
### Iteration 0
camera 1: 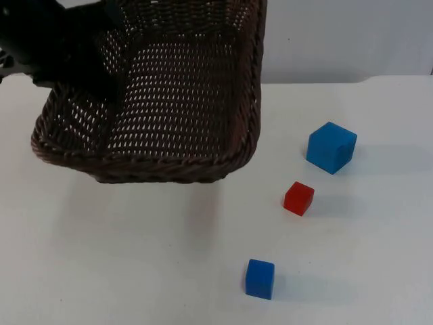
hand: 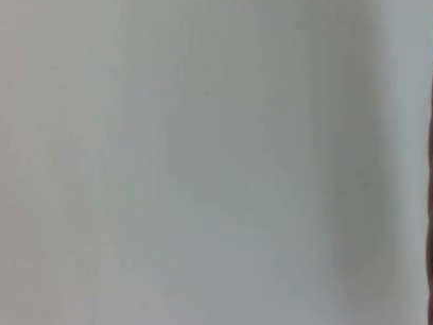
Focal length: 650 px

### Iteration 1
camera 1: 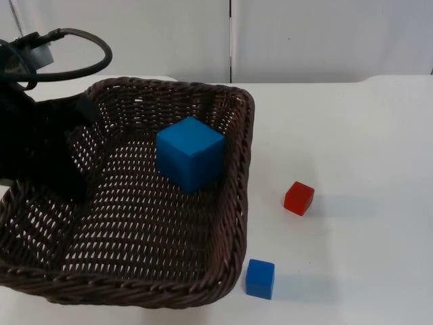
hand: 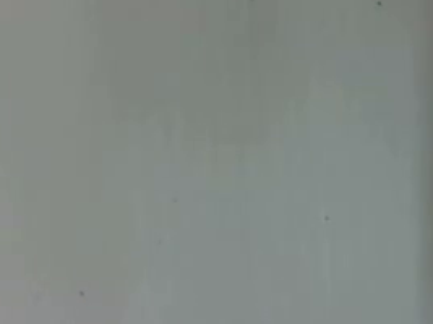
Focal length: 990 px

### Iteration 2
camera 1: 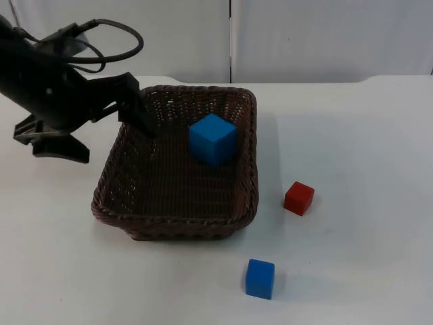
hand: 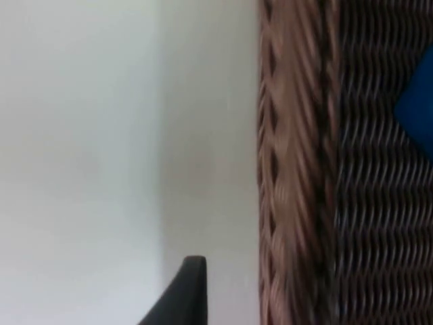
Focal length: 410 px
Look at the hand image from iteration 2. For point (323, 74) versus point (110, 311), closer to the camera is point (323, 74).
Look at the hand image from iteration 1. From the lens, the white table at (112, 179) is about 231mm away.
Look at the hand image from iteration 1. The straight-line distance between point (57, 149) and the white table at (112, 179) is 15mm.
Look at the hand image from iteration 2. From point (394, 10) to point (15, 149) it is 201mm.
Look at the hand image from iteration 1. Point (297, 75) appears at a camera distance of 243mm.
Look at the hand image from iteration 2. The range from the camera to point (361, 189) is 217mm.
